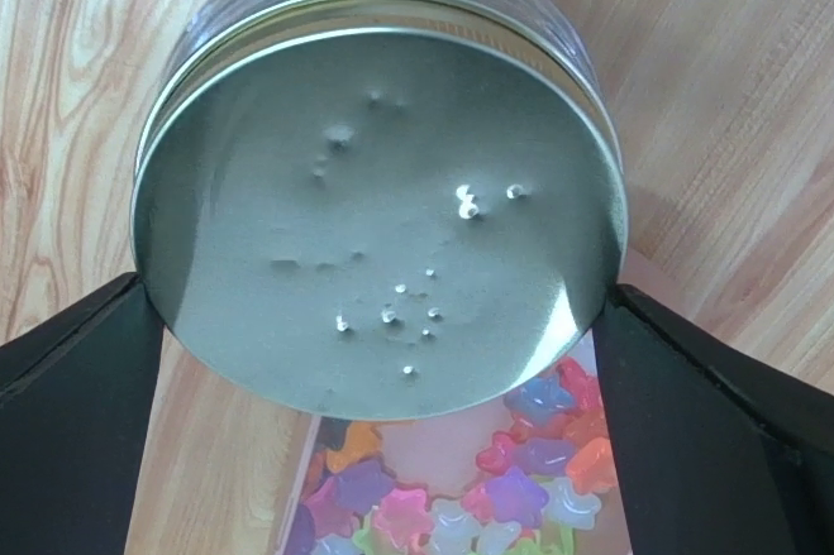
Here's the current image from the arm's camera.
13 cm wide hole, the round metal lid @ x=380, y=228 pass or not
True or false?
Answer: true
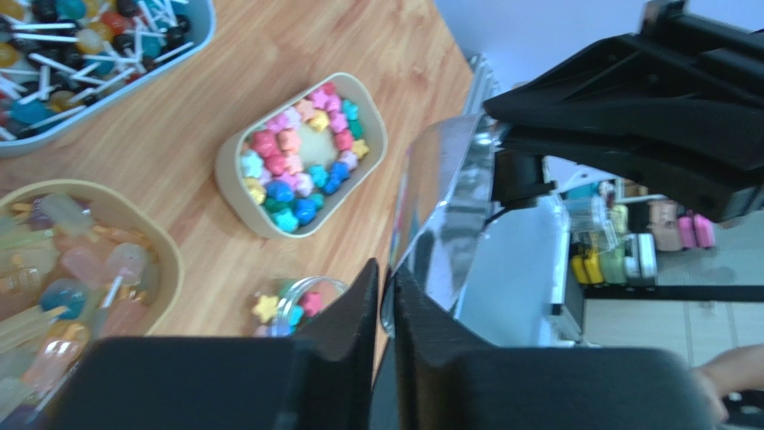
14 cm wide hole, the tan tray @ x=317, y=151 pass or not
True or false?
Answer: true
